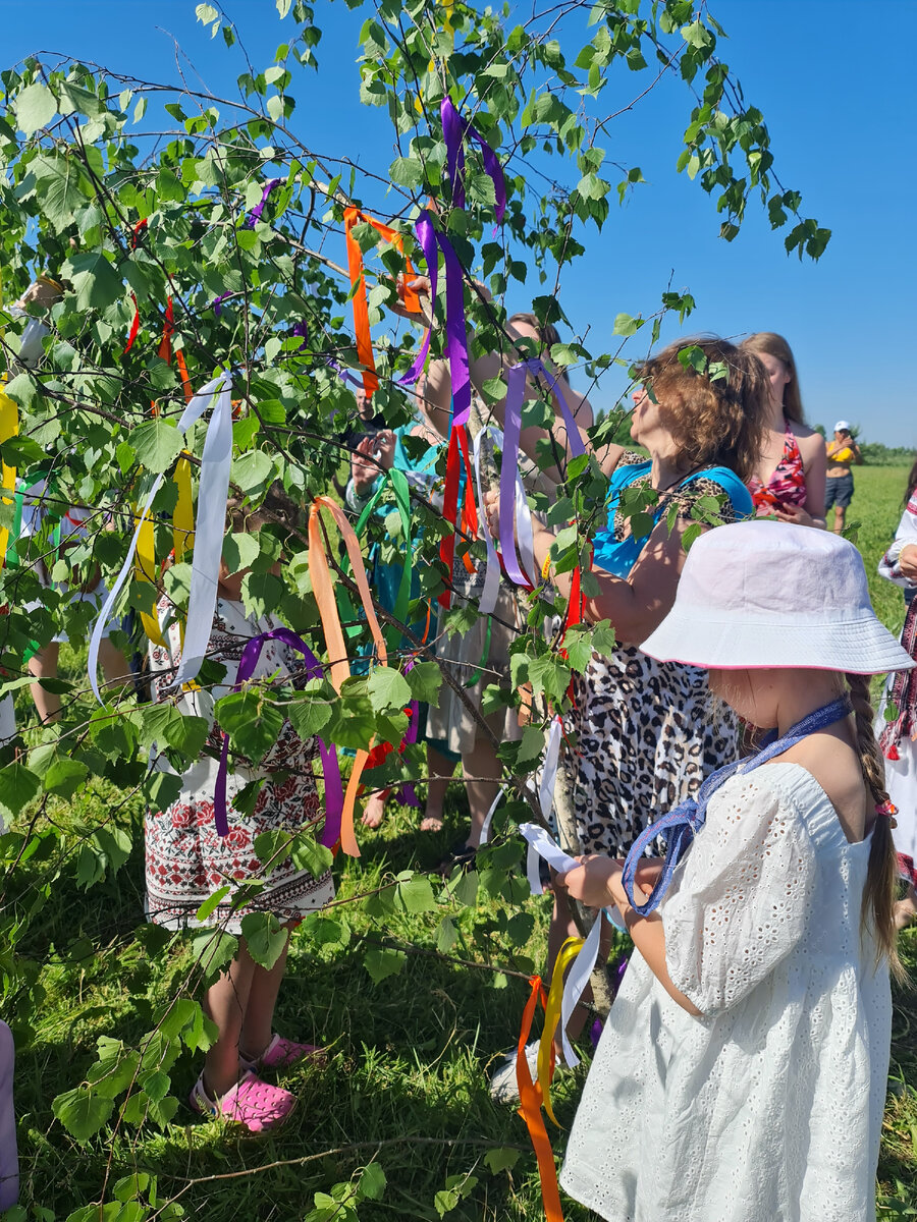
As the crow flies, the yellow ribbon at [552, 1020] to the white dress sleeve at [738, 896] is 0.46 metres.
The Euclidean distance from point [755, 641] to point [645, 715] measures 0.69 metres.
Ranking the white dress sleeve at [738, 896] and the yellow ribbon at [552, 1020] by depth, the farther comes out as the yellow ribbon.
Point [729, 586] is at a depth of 1.50 metres.
The z-distance from the camera to point [755, 641] is 1.47 metres.
The distance from point [729, 586] to point [706, 632] is 0.07 metres.
The range from the camera to point [706, 632] is 1.50 metres.
In this image, the depth of point [645, 715] is roughly 2.15 metres.
